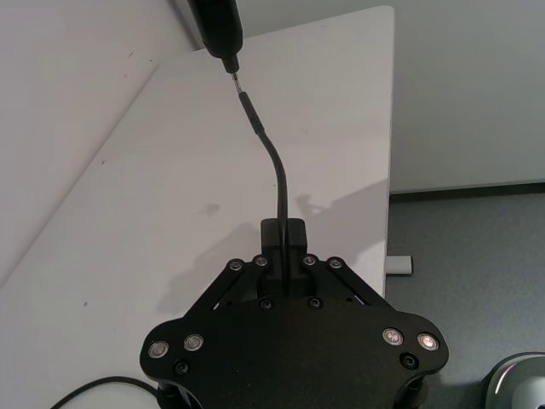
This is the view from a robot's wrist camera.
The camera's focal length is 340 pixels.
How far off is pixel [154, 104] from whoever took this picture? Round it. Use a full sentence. Pixel [154, 104] appears at a camera distance of 66 centimetres.
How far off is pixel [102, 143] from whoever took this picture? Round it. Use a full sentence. Pixel [102, 143] appears at a camera distance of 64 centimetres.
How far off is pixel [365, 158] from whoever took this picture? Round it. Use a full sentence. Pixel [365, 158] appears at a camera distance of 38 centimetres.
